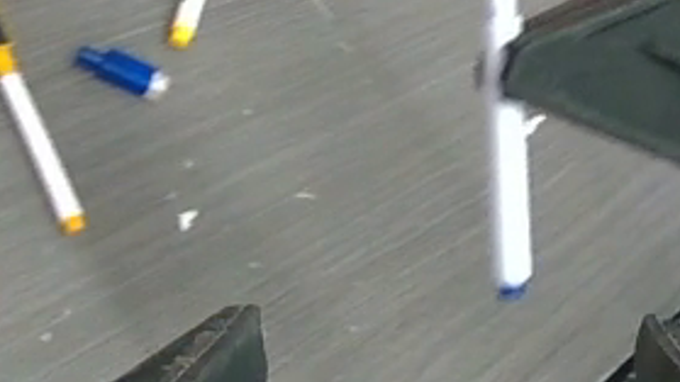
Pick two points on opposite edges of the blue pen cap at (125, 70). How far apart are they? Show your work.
Real size: about 4.1 cm
Edge pixels: (78, 50), (165, 88)
Size in the image = sqrt((165 - 78)^2 + (88 - 50)^2) = 95 px
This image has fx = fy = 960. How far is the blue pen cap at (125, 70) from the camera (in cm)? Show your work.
Distance = focal length * real size / size in the image = 960 * 4.1 / 95 = 41.4 cm
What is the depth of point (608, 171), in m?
0.624
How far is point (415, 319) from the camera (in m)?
0.496
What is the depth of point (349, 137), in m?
0.507
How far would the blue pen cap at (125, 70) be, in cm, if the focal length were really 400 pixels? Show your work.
Distance = focal length * real size / size in the image = 400 * 4.1 / 95 = 17.3 cm
